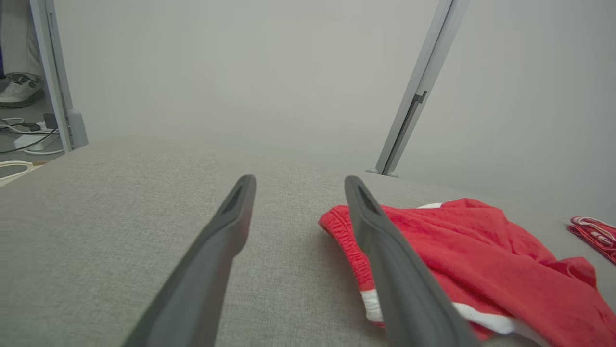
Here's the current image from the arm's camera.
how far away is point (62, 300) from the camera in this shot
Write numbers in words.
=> Sixteen centimetres
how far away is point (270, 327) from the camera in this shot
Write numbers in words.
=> Seventeen centimetres
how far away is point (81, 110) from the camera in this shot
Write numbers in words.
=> Seventy-four centimetres
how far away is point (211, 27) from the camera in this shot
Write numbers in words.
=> Sixty-one centimetres
